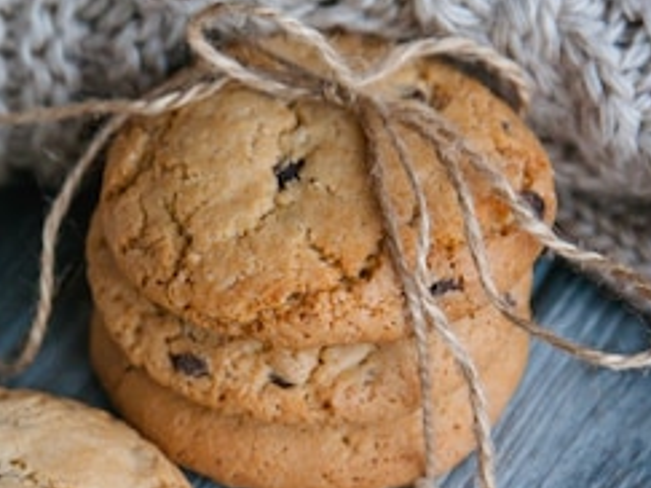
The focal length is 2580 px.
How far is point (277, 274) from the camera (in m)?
0.406
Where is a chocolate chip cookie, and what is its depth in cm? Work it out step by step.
Pixel: (314, 207)
Opposite edges: (95, 223), (550, 186)
Size in pixels = √((550 − 95)² + (223 − 186)²) = 457 px
True size ≈ 7.4 cm
Distance = focal length × true size / size in pixels = 2580 × 7.4 / 457 = 41.8 cm
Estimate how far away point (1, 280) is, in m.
0.465
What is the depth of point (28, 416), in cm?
42.7
